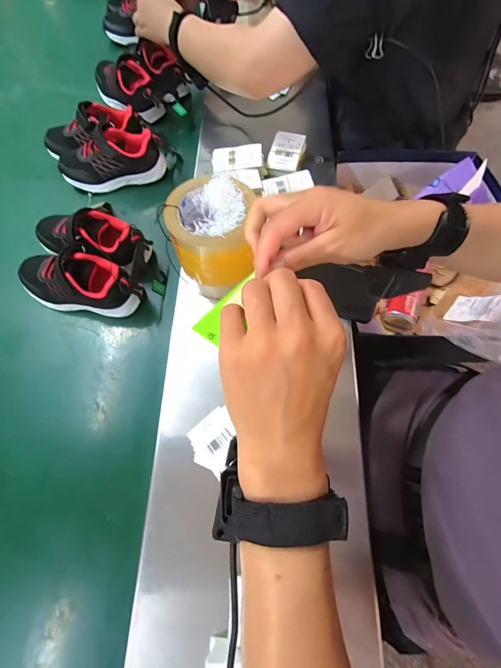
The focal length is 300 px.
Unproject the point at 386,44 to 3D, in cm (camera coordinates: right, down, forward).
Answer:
(18.9, -40.3, 42.4)

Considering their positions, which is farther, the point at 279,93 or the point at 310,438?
the point at 279,93

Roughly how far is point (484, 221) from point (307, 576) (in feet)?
1.005

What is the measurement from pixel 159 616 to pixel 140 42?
2.945 feet

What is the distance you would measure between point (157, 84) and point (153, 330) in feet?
1.686

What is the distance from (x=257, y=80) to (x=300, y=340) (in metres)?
0.476

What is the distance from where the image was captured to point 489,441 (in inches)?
9.03

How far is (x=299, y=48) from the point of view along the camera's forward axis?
41.0 cm

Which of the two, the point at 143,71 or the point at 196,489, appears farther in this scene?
the point at 143,71

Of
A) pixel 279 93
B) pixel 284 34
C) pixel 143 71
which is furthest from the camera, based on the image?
pixel 143 71

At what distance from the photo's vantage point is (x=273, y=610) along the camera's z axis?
160 mm

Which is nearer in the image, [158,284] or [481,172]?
[158,284]

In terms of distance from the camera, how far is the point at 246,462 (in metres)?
0.181

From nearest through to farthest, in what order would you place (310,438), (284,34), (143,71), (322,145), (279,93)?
1. (310,438)
2. (284,34)
3. (279,93)
4. (322,145)
5. (143,71)

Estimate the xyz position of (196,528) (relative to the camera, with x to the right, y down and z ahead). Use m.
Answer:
(-0.061, 0.219, 0.343)

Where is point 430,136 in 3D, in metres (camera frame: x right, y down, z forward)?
(0.352, -0.385, 0.595)

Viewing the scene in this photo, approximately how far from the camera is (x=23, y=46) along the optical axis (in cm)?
74.5

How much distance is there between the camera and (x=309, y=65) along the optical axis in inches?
16.68

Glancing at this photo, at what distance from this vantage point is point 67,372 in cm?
42.5

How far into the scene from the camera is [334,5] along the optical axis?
38.0 centimetres

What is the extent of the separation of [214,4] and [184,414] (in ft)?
2.634

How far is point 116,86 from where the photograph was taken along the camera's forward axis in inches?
22.82

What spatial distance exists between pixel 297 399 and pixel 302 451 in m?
0.032
